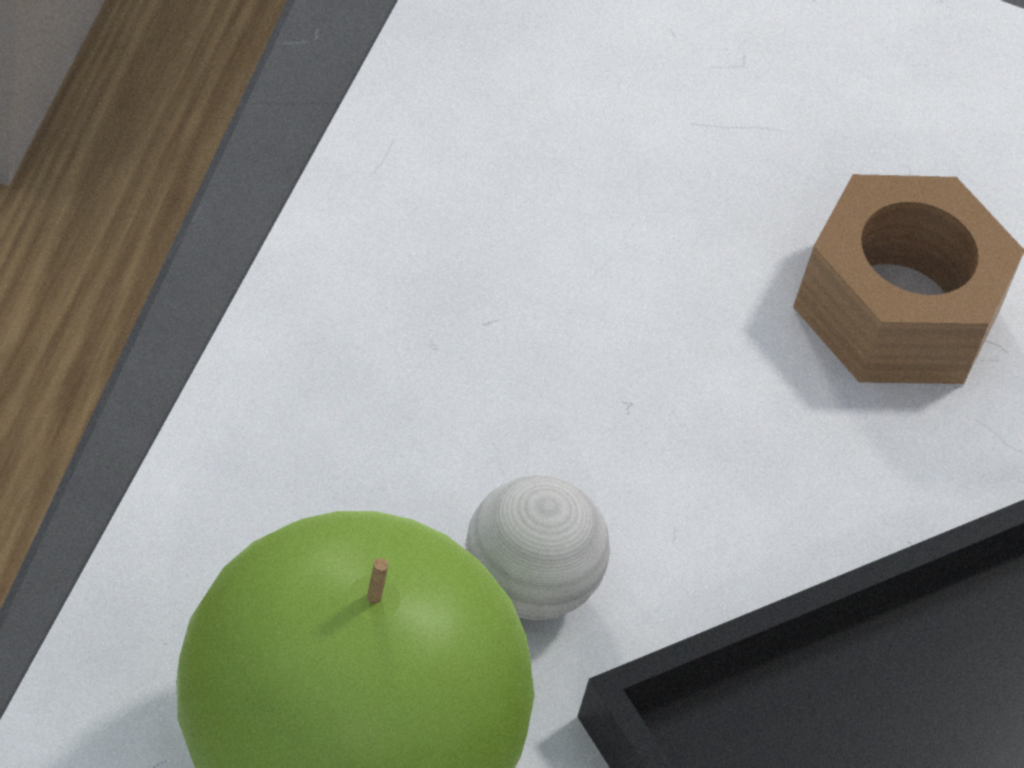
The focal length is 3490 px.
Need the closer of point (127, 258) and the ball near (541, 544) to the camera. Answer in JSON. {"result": "ball near (541, 544)"}
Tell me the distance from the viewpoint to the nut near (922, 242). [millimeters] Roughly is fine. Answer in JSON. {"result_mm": 724}
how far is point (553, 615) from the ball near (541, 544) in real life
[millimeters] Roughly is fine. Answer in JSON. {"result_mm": 17}
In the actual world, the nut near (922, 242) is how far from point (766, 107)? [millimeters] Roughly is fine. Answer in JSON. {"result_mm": 52}
